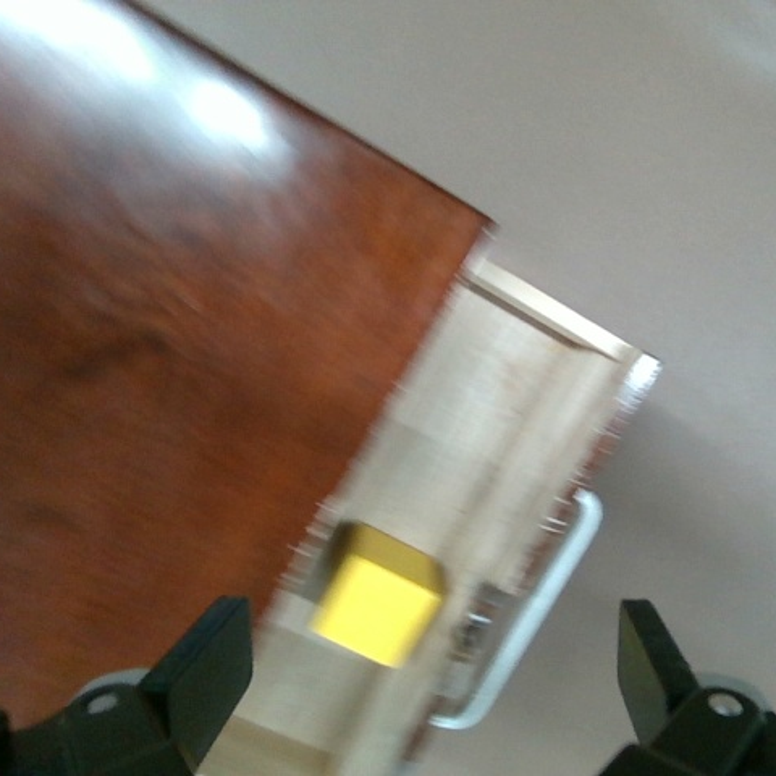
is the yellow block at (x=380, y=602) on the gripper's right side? No.
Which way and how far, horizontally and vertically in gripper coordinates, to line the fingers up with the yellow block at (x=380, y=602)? Left by 3.9 cm and down by 6.2 cm.
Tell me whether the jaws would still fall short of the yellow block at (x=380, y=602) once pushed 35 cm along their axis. No.
